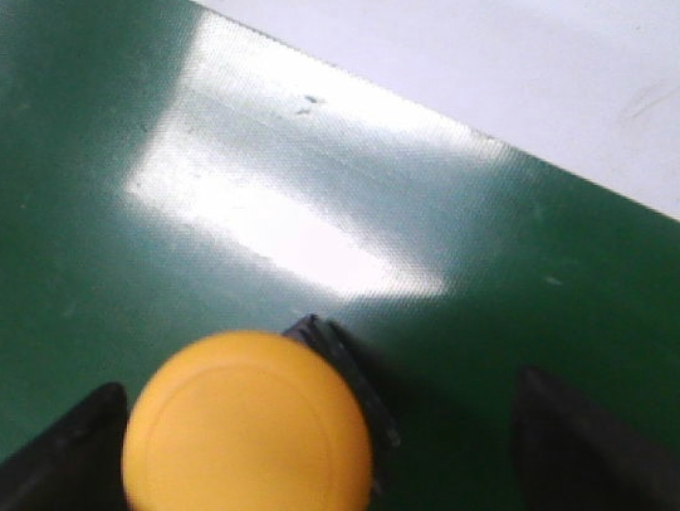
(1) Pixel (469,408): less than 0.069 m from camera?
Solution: No.
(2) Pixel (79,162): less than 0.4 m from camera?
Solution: Yes.
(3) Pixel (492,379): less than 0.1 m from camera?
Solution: No.
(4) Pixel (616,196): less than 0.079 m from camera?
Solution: No.
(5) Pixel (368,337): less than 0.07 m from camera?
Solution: No.
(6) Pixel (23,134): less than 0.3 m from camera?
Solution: Yes.
